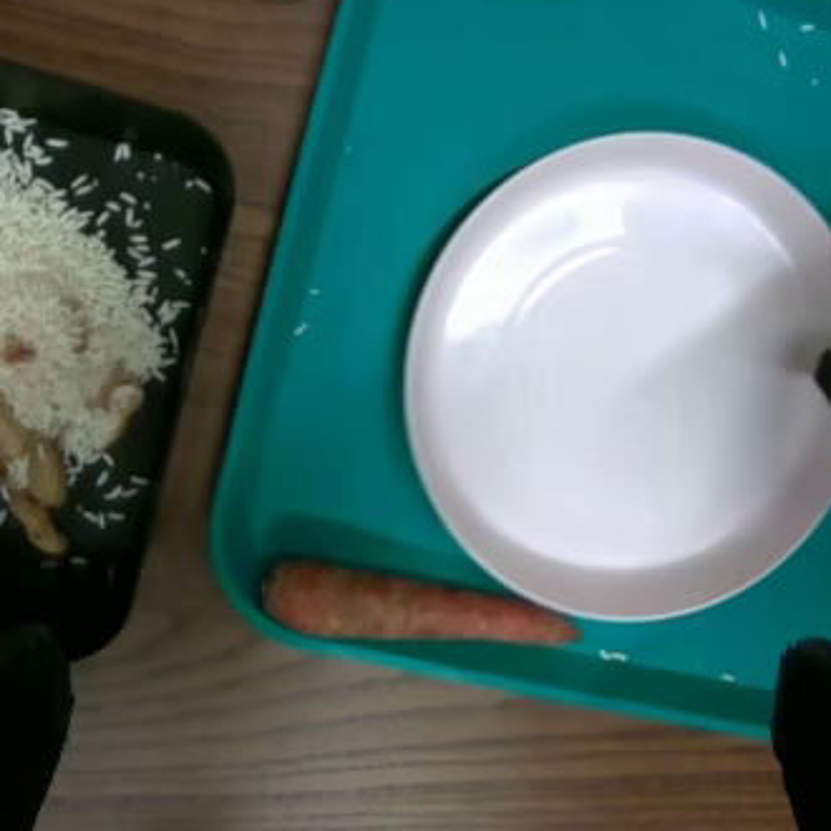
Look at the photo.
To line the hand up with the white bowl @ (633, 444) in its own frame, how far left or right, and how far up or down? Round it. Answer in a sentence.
Move 8 cm to the right and 10 cm down.
